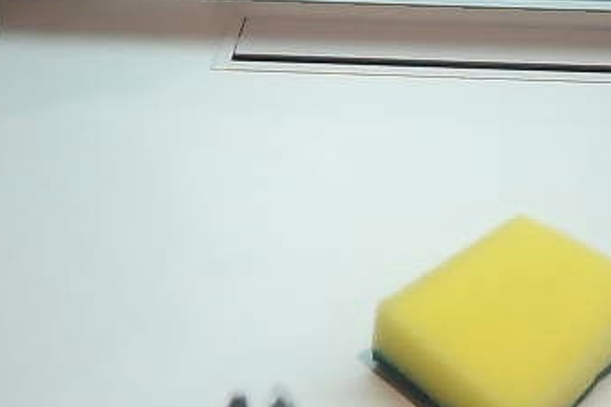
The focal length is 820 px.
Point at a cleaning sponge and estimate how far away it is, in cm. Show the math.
Pixel: (503, 333)
Edges: (448, 261), (584, 395)
Apparent span = sqrt((584 - 448)**2 + (395 - 261)**2) = 191 px
Real span ~ 7.2 cm
Depth = focal length * real span / apparent span = 820 * 7.2 / 191 = 30.9 cm
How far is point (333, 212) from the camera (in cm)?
43.3
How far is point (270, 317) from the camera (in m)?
0.358
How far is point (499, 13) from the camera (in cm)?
71.7
